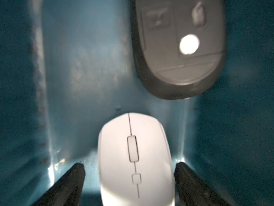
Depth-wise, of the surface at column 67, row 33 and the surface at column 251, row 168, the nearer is the surface at column 251, row 168.
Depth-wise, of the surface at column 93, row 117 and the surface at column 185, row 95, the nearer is the surface at column 185, row 95.
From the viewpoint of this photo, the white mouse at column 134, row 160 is 8 centimeters away.
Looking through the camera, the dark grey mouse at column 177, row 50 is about 7 centimeters away.
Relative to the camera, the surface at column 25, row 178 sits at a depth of 8 centimeters.
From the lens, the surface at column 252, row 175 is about 7 centimeters away.
